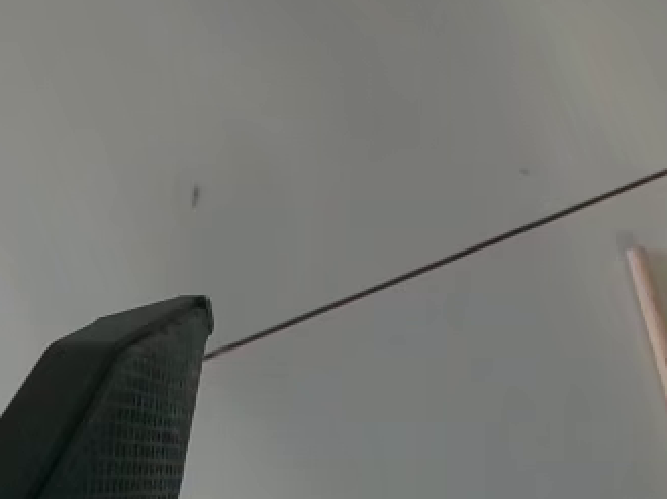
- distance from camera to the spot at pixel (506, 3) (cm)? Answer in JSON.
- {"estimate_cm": 19.4}
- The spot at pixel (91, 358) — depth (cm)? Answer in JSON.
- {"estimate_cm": 7.7}
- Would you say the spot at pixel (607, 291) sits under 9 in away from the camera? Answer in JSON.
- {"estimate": true}
